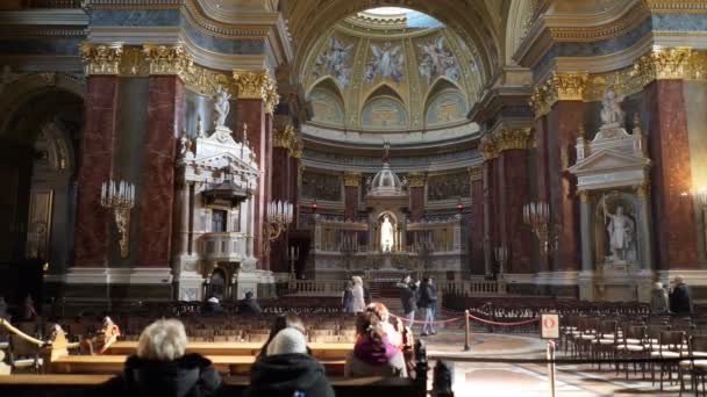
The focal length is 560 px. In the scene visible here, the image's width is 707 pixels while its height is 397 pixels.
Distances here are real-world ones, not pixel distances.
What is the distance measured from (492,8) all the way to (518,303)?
651 inches

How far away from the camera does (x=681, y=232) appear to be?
50.0 feet

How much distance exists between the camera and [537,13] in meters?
20.8

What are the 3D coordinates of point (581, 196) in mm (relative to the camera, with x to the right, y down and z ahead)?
(7214, -55, 17797)

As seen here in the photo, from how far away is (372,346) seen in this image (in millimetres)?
4387

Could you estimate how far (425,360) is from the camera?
4.17 metres

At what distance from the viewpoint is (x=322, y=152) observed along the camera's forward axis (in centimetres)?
3819

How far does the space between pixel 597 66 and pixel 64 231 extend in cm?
2107

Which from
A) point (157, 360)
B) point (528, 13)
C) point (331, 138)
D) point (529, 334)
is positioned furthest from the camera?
point (331, 138)

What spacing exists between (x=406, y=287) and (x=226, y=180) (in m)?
6.34

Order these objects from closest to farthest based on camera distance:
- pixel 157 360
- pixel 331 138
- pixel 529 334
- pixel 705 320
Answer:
pixel 157 360, pixel 705 320, pixel 529 334, pixel 331 138

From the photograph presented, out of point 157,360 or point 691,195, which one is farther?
point 691,195

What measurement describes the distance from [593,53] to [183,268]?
14554 millimetres

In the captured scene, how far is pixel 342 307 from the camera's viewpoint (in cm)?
1523

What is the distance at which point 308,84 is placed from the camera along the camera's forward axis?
3791 cm

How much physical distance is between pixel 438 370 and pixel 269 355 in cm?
131

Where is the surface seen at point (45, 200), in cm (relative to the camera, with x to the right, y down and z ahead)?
(-1263, 7, 2316)

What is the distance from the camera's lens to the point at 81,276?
15.0 meters

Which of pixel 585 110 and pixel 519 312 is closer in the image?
pixel 519 312

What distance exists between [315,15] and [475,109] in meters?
9.69

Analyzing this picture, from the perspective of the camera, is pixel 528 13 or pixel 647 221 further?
pixel 528 13

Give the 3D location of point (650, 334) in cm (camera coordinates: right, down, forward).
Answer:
(460, 212, 873)

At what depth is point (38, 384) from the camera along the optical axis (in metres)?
3.64
